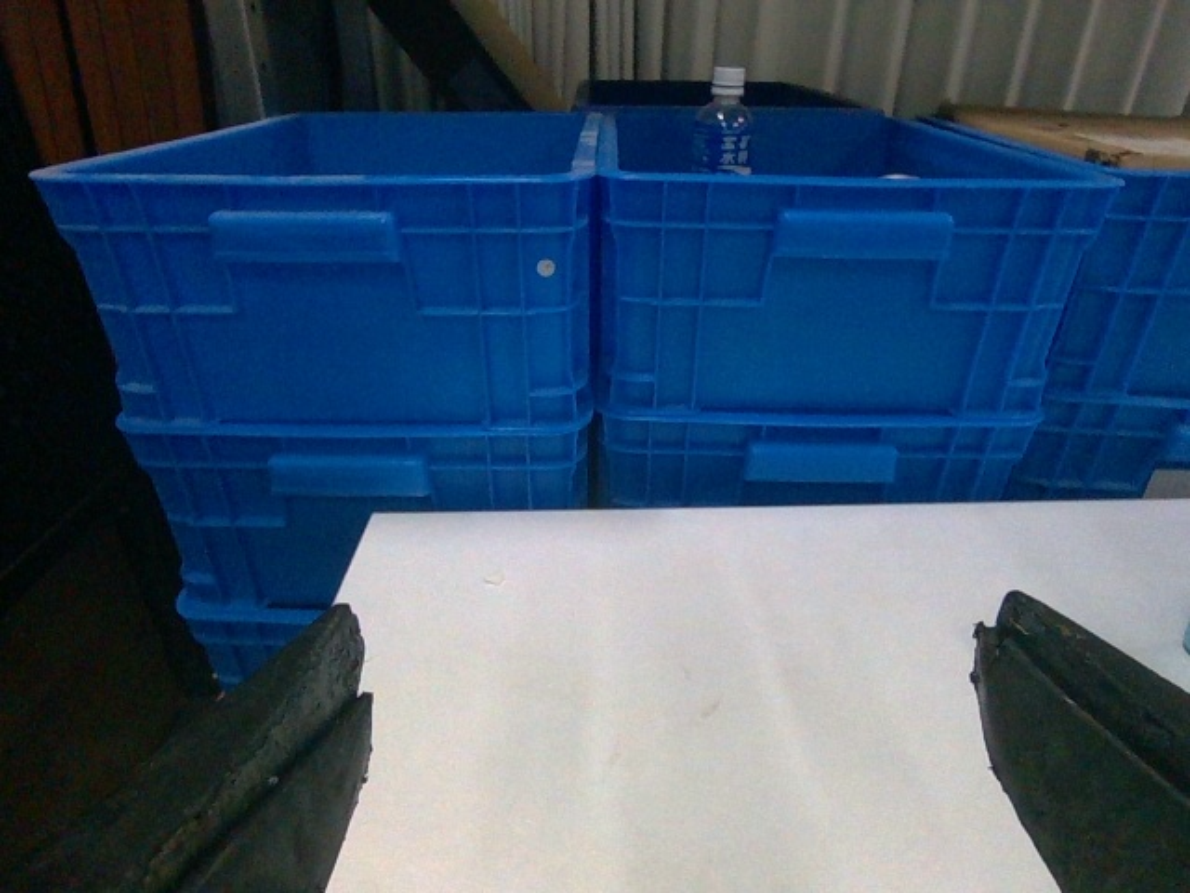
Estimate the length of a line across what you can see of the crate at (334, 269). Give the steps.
Actual size: about 29.8 cm
Edges: (84, 269), (588, 269)
Size in the image = 588 - 84 = 504 px
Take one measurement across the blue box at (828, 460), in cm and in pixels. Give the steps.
Actual size: about 30.0 cm
Edges: (601, 459), (1017, 461)
Size in the image = sqrt((1017 - 601)^2 + (461 - 459)^2) = 416 px
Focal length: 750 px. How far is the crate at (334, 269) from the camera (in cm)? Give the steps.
Distance from the camera = focal length * actual size / size in the image = 750 * 29.8 / 504 = 44.3 cm
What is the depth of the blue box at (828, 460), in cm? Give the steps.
Distance from the camera = focal length * actual size / size in the image = 750 * 30.0 / 416 = 54.1 cm
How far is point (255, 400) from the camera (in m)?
0.48
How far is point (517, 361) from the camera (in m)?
0.47
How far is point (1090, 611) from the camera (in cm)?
43.0
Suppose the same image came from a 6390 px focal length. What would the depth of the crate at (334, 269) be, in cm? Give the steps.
Distance from the camera = focal length * actual size / size in the image = 6390 * 29.8 / 504 = 377.8 cm
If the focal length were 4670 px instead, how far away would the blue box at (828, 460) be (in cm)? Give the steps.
Distance from the camera = focal length * actual size / size in the image = 4670 * 30.0 / 416 = 336.8 cm
